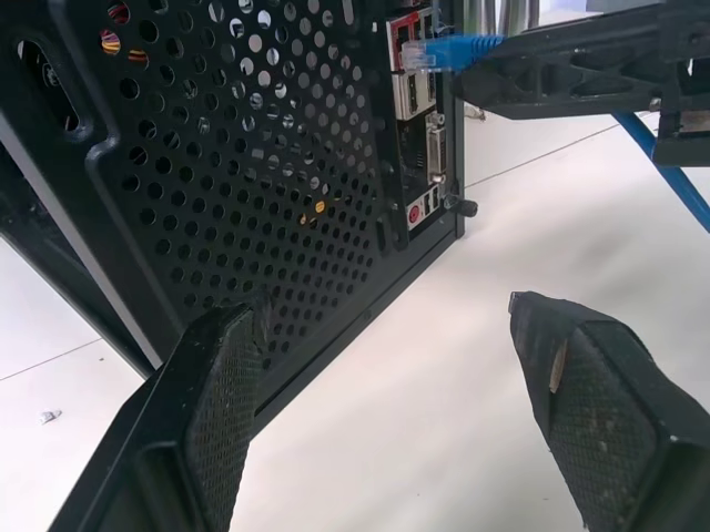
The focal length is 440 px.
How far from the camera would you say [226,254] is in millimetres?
147

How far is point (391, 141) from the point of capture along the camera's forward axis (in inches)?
7.44

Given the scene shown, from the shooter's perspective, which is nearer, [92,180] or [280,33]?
[92,180]

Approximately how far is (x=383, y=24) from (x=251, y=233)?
9.5cm

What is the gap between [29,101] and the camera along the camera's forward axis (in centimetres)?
9.4

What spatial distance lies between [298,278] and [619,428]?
0.13 metres

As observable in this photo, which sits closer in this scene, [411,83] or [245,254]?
[245,254]

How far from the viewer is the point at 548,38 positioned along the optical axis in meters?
0.13

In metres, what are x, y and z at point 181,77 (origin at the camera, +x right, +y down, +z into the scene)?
(-0.047, -0.052, 0.117)

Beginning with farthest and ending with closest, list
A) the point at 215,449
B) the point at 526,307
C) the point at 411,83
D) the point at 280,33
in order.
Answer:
the point at 411,83 > the point at 280,33 > the point at 526,307 > the point at 215,449

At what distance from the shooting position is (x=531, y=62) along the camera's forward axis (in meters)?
0.13

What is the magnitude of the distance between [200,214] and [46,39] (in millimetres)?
56

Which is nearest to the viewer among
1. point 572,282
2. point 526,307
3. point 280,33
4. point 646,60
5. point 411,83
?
point 526,307

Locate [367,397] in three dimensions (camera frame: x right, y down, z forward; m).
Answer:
(0.005, 0.057, 0.194)

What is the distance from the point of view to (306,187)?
0.540ft

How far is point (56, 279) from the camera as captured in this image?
0.30 m

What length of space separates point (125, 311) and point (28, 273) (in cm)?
26.5

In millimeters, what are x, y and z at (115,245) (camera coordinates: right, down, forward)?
(-65, -6, 118)

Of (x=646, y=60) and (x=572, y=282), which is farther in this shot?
(x=572, y=282)

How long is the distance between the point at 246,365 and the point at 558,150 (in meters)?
0.32

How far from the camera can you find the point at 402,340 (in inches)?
8.51

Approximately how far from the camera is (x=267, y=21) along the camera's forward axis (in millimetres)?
131

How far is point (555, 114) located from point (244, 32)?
0.10 meters
